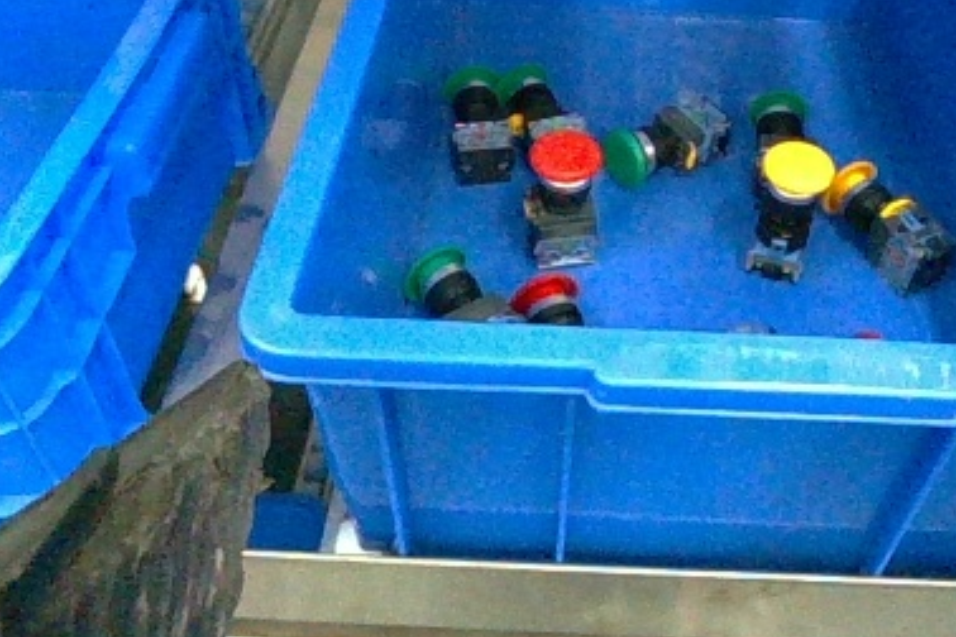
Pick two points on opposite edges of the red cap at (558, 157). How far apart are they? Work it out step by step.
Real span ~ 4.0 cm
Endpoints: (529, 157), (603, 157)
Span in pixels = 603 - 529 = 74 px
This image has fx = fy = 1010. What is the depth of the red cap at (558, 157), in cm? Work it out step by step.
Depth = focal length * real span / span in pixels = 1010 * 4.0 / 74 = 54.6 cm
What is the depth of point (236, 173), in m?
0.619
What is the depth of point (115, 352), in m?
0.438
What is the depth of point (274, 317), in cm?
33.2
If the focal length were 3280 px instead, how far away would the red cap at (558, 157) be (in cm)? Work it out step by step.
Depth = focal length * real span / span in pixels = 3280 * 4.0 / 74 = 177.3 cm
